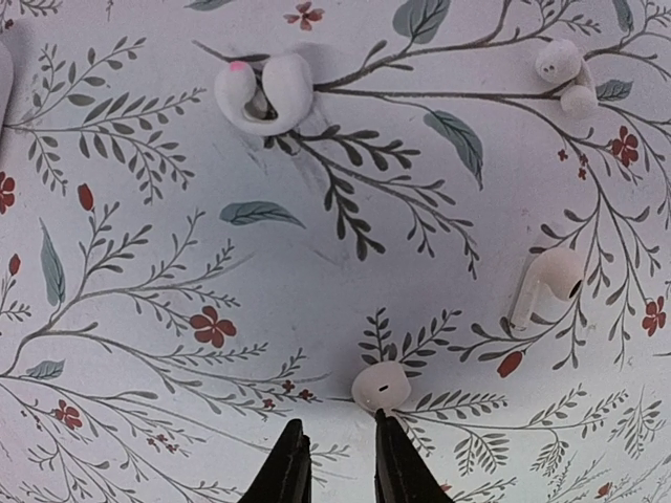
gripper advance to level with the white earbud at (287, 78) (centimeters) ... 3.3
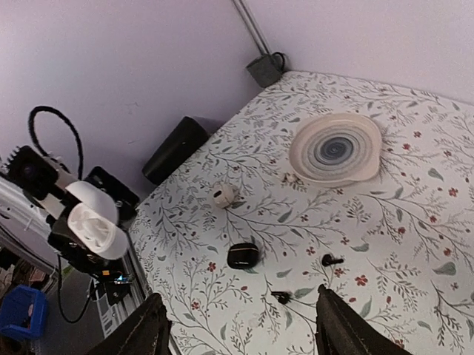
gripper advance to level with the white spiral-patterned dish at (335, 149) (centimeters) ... 36.9
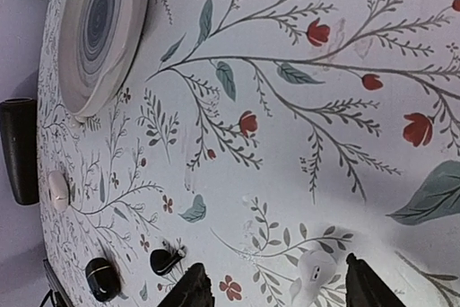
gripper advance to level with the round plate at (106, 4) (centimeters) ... 19.4
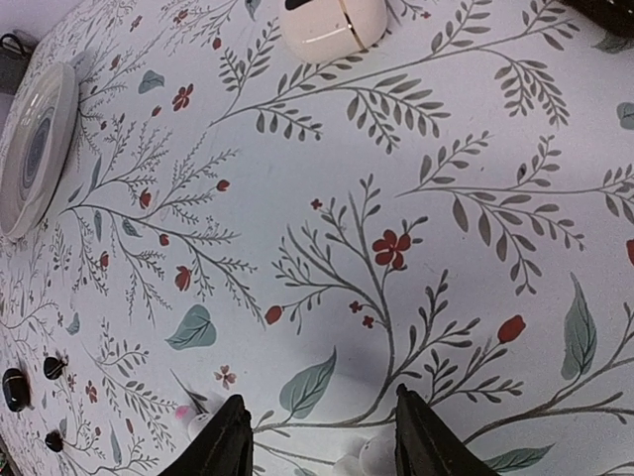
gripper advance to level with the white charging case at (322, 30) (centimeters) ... 7.1
